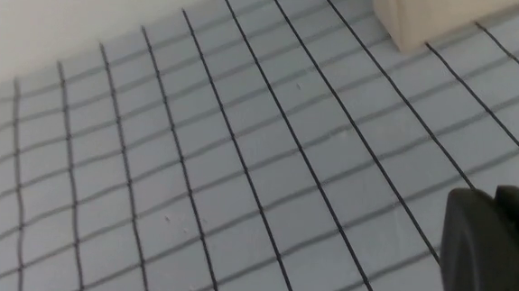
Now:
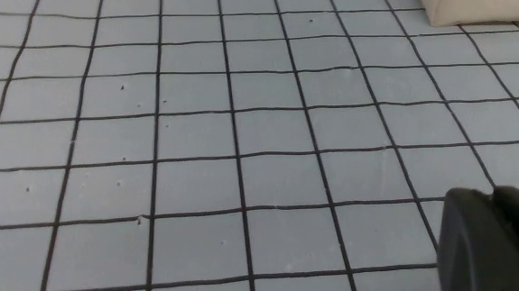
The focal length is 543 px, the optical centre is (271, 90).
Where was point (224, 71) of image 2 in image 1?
[242, 169]
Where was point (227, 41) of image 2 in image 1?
[236, 136]
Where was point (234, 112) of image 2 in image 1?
[262, 209]
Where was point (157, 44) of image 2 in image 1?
[180, 160]
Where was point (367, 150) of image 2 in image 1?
[380, 212]
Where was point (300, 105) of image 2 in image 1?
[314, 183]
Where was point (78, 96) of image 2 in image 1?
[137, 239]
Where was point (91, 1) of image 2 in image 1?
[112, 134]
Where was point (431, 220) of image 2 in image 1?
hidden
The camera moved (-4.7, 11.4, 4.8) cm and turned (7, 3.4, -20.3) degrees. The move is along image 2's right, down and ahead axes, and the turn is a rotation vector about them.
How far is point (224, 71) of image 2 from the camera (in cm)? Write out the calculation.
Match in image 1: (242, 169)
Lens distortion: small
Corrected for the turn = (242, 169) rotated by (-7, -3.4, 20.3) degrees = (171, 216)
Disparity in y = 216 - 71 = 145 px
Pixels from centre = 216 - 90 = 126 px
Depth = (focal length * move down - pixels from centre * move ahead) / disparity = (543 * 11.4 - 126 * 4.8) / 145 = (6190.2 - 604.8) / 145 = 5585.4 / 145 = 38.5 cm
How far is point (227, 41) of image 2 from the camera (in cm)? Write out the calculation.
Match in image 1: (236, 136)
Lens distortion: small
Corrected for the turn = (236, 136) rotated by (-7, -3.4, 20.3) degrees = (177, 182)
Disparity in y = 182 - 41 = 141 px
Pixels from centre = 182 - 90 = 92 px
Depth = (focal length * move down - pixels from centre * move ahead) / disparity = (543 * 11.4 - 92 * 4.8) / 141 = (6190.2 - 441.6) / 141 = 5748.6 / 141 = 40.8 cm
